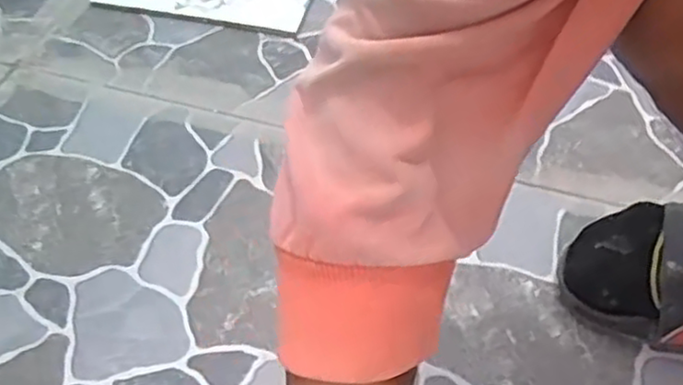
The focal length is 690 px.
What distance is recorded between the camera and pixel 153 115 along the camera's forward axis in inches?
25.74

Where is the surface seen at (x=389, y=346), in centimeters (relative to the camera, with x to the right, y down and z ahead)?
(2.0, 6.5, 29.6)

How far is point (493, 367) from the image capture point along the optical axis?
518 millimetres

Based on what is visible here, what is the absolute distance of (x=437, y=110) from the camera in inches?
10.49

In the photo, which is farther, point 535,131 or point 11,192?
point 11,192

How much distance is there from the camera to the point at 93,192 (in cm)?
59.7

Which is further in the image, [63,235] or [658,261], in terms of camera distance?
[63,235]

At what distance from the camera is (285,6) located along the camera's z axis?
745 millimetres

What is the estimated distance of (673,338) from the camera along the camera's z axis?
0.51 m

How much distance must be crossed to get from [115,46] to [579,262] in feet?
1.60

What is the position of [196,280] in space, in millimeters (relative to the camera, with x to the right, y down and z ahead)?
(-116, 70, 552)

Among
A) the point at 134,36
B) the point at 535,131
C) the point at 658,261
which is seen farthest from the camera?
the point at 134,36

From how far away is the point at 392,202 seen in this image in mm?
275

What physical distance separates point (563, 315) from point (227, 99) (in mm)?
358

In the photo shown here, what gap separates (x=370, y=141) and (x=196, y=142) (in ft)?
1.26

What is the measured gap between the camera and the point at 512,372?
0.52 metres

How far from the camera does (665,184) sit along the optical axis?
0.63 metres

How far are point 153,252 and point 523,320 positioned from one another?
299 mm

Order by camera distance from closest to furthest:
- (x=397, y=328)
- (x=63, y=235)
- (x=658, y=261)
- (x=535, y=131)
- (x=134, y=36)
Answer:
(x=535, y=131), (x=397, y=328), (x=658, y=261), (x=63, y=235), (x=134, y=36)

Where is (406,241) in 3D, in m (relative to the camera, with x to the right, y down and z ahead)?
(0.026, 0.020, 0.282)

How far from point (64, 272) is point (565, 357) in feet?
1.29

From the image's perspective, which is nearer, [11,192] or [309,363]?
[309,363]

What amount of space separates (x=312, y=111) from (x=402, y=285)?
82mm
